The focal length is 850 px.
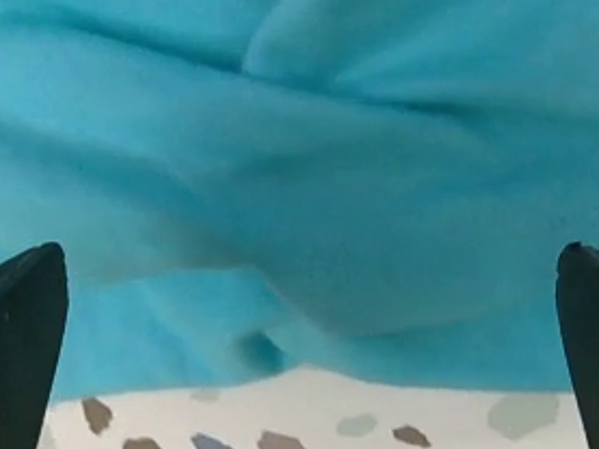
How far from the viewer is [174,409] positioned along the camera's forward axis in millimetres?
238

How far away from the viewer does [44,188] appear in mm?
211

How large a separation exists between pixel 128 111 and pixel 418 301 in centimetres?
8.2

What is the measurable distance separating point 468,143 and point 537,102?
17mm

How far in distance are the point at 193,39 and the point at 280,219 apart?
1.84 inches

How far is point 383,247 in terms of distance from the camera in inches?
7.91

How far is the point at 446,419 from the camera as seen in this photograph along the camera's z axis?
22.5 cm

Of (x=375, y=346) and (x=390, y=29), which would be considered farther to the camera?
(x=375, y=346)

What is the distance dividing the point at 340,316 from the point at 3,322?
101 mm

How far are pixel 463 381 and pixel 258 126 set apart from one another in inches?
3.24

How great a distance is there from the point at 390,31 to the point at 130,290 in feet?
0.314

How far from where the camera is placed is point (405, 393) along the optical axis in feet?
0.733

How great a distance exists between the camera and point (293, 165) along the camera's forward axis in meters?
0.197

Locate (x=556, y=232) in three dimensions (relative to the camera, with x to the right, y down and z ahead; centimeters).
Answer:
(5.8, 0.2, 19.1)

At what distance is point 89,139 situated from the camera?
203mm

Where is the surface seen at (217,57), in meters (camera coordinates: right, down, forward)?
(-0.018, -0.038, 0.189)

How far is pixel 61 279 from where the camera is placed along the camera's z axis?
0.149 metres

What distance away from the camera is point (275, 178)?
19.9cm

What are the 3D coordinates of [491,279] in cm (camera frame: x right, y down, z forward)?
(4.5, 1.3, 20.0)

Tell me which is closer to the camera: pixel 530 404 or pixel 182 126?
pixel 182 126

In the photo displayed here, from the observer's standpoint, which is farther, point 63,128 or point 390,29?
point 63,128
